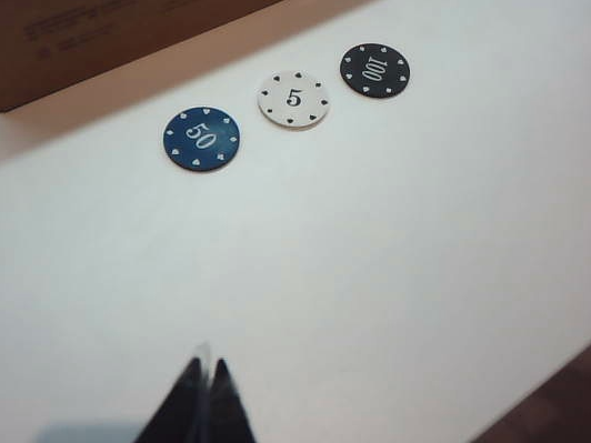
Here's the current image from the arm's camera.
[INFO] end effector tip to the white chip at (292,99) distance (cm): 19.3
[INFO] fingertip distance (the black chip at (373,69)) (cm): 22.4
